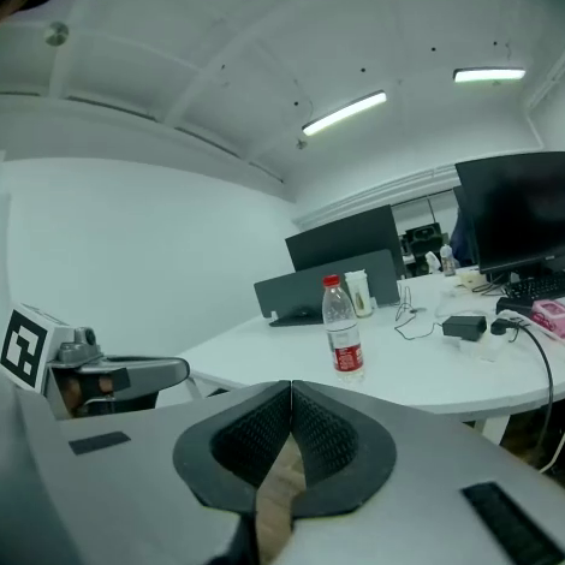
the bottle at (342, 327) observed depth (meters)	0.330
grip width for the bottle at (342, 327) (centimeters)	6.0
